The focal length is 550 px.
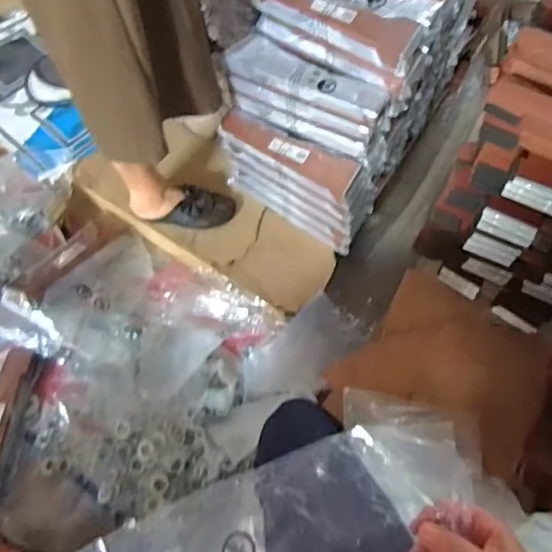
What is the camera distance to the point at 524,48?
723 millimetres

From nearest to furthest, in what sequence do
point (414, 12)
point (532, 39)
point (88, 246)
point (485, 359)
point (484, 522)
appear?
1. point (484, 522)
2. point (532, 39)
3. point (414, 12)
4. point (485, 359)
5. point (88, 246)

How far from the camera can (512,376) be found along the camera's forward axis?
97.1 cm

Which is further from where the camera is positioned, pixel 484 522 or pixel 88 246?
pixel 88 246

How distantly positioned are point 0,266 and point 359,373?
0.762 m

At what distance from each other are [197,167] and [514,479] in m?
0.885

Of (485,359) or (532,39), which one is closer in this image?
(532,39)

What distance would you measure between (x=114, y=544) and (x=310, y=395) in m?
0.611

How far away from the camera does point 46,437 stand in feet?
3.630

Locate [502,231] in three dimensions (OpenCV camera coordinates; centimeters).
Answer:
(33.5, -6.9, 78.2)

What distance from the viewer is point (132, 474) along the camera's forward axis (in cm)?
105.7

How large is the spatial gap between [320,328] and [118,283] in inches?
17.53

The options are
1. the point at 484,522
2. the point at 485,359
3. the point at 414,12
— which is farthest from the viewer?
the point at 485,359

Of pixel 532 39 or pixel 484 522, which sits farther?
pixel 532 39

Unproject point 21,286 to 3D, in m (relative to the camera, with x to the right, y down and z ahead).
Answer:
(-0.496, 0.013, 1.116)

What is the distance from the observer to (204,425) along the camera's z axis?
1087mm

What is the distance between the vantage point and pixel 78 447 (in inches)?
42.29

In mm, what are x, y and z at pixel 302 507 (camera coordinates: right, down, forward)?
(26, 205, 522)

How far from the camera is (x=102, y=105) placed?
34.25 inches

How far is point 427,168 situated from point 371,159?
410 millimetres

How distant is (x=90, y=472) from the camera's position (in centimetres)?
106.3

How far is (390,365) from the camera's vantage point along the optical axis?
1.031m

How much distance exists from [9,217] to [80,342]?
1.114 feet
